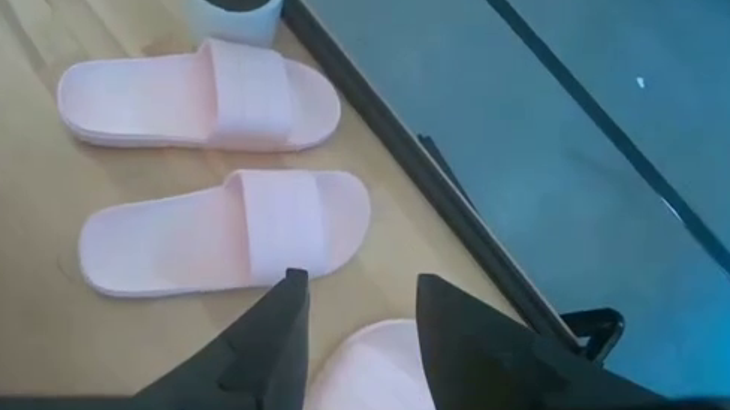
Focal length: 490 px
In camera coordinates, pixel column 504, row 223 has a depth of 1585 millimeters.
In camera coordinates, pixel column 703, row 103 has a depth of 2056 millimeters.
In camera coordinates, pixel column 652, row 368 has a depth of 1577 millimeters.
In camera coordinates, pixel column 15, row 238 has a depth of 374 millimeters.
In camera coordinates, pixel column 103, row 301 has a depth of 382 millimeters.
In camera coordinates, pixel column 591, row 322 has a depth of 513 millimeters.
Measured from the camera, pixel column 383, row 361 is 404 millimeters away.
